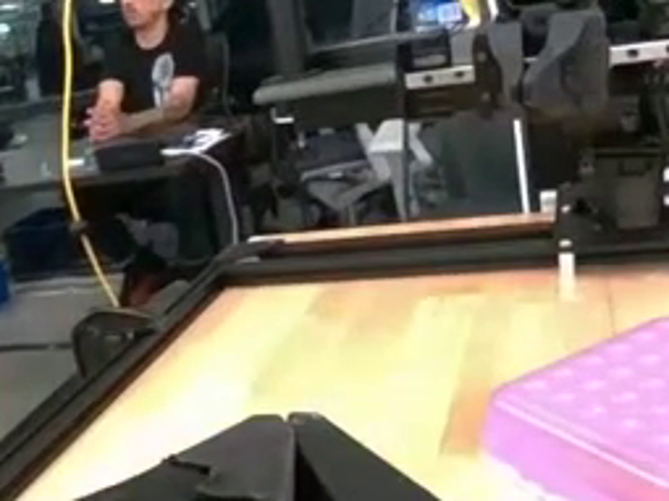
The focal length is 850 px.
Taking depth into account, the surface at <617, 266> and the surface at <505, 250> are 9.0 centimeters apart.
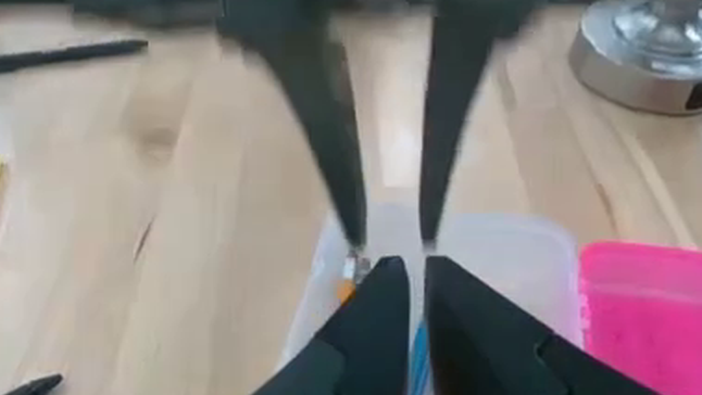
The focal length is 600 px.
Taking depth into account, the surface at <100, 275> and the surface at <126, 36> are 25.7 centimeters apart.
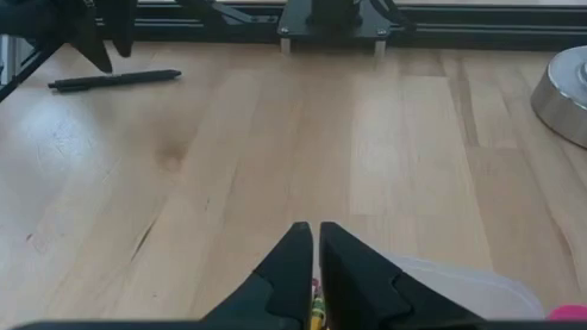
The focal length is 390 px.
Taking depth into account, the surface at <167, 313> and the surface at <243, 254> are 6.1 centimeters apart.
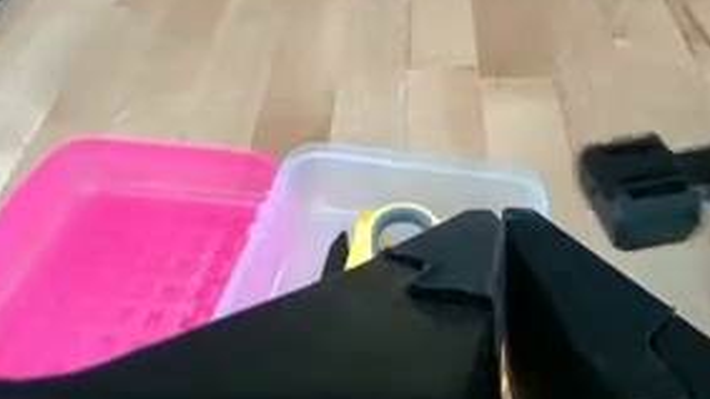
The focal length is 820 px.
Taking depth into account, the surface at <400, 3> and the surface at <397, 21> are 2.6 centimeters apart.
